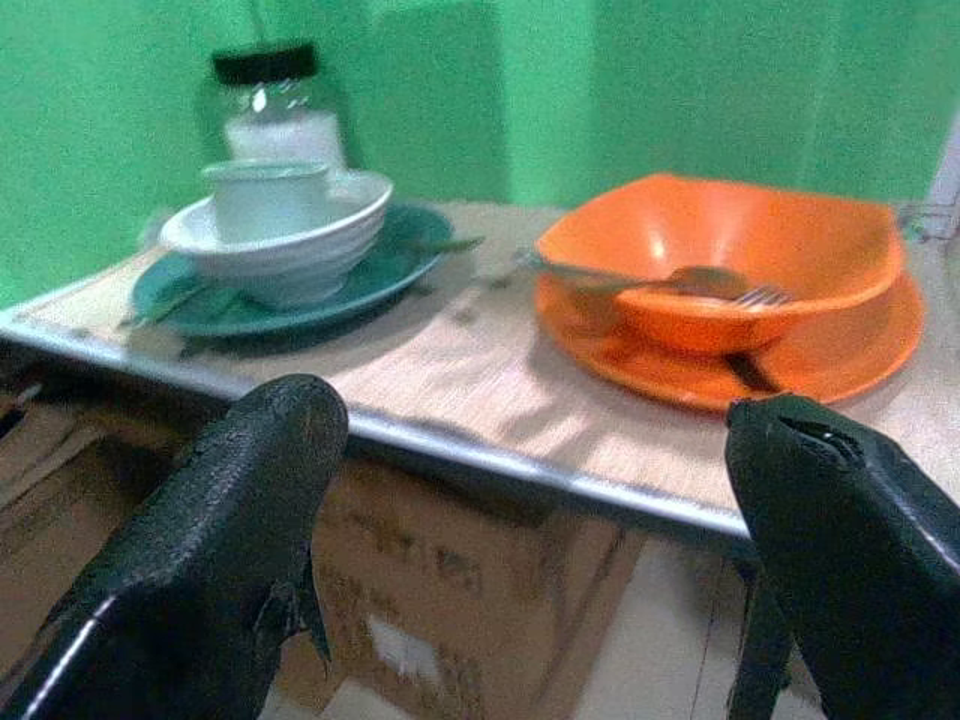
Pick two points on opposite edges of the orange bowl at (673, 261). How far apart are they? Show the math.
Actual size ≈ 17.9 cm
Endpoints: (537, 246), (889, 287)
Size in the image = sqrt((889 - 537)^2 + (287 - 246)^2) = 354 px
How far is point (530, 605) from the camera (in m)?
0.578
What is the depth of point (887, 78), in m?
0.417
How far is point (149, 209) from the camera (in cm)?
57.7
